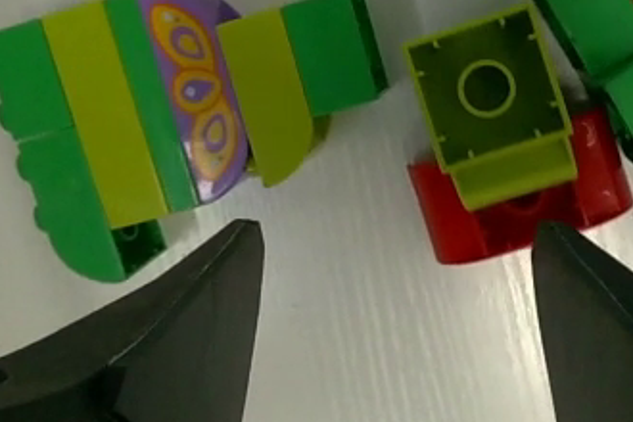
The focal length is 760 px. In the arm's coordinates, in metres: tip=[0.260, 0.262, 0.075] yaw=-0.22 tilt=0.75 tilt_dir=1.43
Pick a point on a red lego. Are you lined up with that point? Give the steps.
Red lego: pixel (465, 236)
Spot straight below the gripper: (416, 182)
Gap right in the picture ≈ 0.015 m
Gap up in the picture ≈ -0.015 m
Picture right, in the arm's axes = (cos(yaw), sin(yaw)) = (cos(-0.22), sin(-0.22)) = (0.976, -0.218)
Picture up, in the arm's axes = (-sin(yaw), cos(yaw)) = (0.218, 0.976)
Move = gap right × picture right + gap up × picture up = 0.015 × (0.976, -0.218) + (-0.015) × (0.218, 0.976) = (0.011, -0.018) m
Goal = tip + move = (0.260, 0.262) + (0.011, -0.018) = (0.271, 0.244) m
Distance to move = √(0.011² + (-0.018)²) = 0.021 m
Lined up (within 0.02 m)? 0.021 ≥ 0.02, so no
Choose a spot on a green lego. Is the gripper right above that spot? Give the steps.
Green lego: pixel (328, 25)
Spot straight below the gripper: (416, 182)
Gap right in the picture ≈ -0.022 m
Gap up in the picture ≈ 0.045 m
Picture right, in the arm's axes = (cos(yaw), sin(yaw)) = (cos(-0.22), sin(-0.22)) = (0.976, -0.218)
Picture up, in the arm's axes = (-sin(yaw), cos(yaw)) = (0.218, 0.976)
Move = gap right × picture right + gap up × picture up = -0.022 × (0.976, -0.218) + 0.045 × (0.218, 0.976) = (-0.012, 0.049) m
Goal = tip + move = (0.260, 0.262) + (-0.012, 0.049) = (0.248, 0.311) m
Distance to move = √((-0.012)² + 0.049²) = 0.050 m
Lined up (within 0.02 m)? 0.050 ≥ 0.02, so no
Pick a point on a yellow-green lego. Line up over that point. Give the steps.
Yellow-green lego: pixel (77, 31)
Spot straight below the gripper: (416, 182)
Gap right in the picture ≈ -0.093 m
Gap up in the picture ≈ 0.045 m
Picture right, in the arm's axes = (cos(yaw), sin(yaw)) = (cos(-0.22), sin(-0.22)) = (0.976, -0.218)
Picture up, in the arm's axes = (-sin(yaw), cos(yaw)) = (0.218, 0.976)
Move = gap right × picture right + gap up × picture up = -0.093 × (0.976, -0.218) + 0.045 × (0.218, 0.976) = (-0.081, 0.064) m
Goal = tip + move = (0.260, 0.262) + (-0.081, 0.064) = (0.179, 0.326) m
Distance to move = √((-0.081)² + 0.064²) = 0.103 m
Lined up to begin with (within 0.02 m)? 0.103 ≥ 0.02, so no
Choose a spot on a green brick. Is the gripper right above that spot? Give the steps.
Green brick: pixel (150, 96)
Spot straight below the gripper: (416, 182)
Gap right in the picture ≈ -0.073 m
Gap up in the picture ≈ 0.027 m
Picture right, in the arm's axes = (cos(yaw), sin(yaw)) = (cos(-0.22), sin(-0.22)) = (0.976, -0.218)
Picture up, in the arm's axes = (-sin(yaw), cos(yaw)) = (0.218, 0.976)
Move = gap right × picture right + gap up × picture up = -0.073 × (0.976, -0.218) + 0.027 × (0.218, 0.976) = (-0.065, 0.042) m
Goal = tip + move = (0.260, 0.262) + (-0.065, 0.042) = (0.195, 0.304) m
Distance to move = √((-0.065)² + 0.042²) = 0.077 m
Lined up (within 0.02 m)? 0.077 ≥ 0.02, so no
